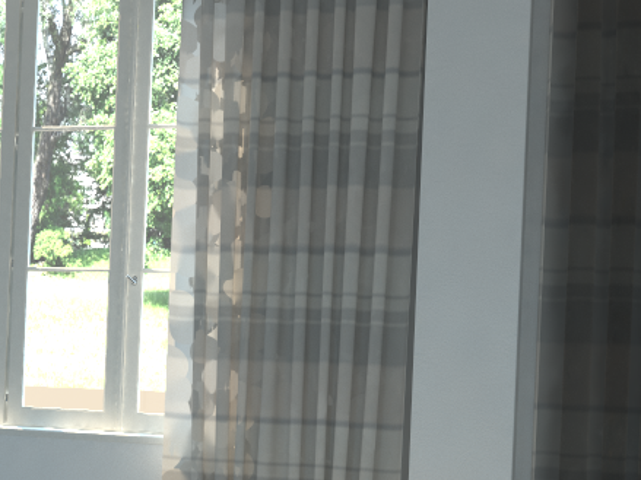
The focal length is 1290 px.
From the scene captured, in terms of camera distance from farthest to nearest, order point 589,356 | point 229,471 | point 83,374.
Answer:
1. point 83,374
2. point 229,471
3. point 589,356

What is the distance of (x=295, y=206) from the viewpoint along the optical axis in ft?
16.8

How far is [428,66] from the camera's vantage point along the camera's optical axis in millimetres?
4974

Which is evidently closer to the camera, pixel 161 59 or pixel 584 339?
pixel 584 339

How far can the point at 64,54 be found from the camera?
5.58 meters

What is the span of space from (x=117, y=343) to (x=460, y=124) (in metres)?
1.67

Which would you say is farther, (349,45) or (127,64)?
(127,64)

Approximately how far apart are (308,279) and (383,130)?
63cm

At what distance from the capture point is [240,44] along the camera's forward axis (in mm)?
5188

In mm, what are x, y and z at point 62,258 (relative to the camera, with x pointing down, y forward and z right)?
(77, 5480, -1103)

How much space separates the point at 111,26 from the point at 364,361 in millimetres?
1812

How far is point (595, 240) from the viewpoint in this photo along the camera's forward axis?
4.76 metres

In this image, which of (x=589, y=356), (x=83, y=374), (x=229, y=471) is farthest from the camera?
(x=83, y=374)

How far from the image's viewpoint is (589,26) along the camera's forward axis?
191 inches

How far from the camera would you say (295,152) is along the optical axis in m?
5.15

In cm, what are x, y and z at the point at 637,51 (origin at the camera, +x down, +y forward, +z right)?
(-66, 480, 111)

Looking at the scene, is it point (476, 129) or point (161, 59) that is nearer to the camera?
point (476, 129)

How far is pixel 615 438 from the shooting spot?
4.66 metres

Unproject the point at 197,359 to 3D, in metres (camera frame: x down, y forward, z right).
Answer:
(0.47, 5.05, -0.48)

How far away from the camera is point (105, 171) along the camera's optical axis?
18.0ft

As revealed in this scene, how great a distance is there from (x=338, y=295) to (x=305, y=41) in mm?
994

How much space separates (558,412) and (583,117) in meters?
1.07

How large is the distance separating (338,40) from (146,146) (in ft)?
3.08
